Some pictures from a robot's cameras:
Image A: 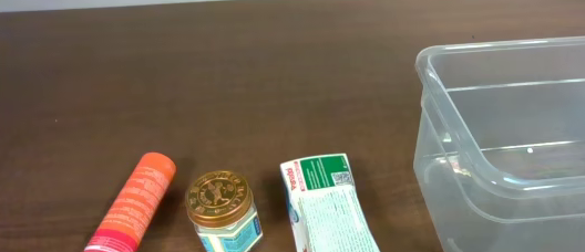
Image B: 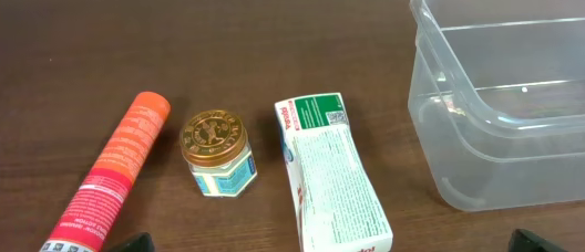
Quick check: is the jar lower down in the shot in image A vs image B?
Yes.
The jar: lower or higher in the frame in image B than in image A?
Higher.
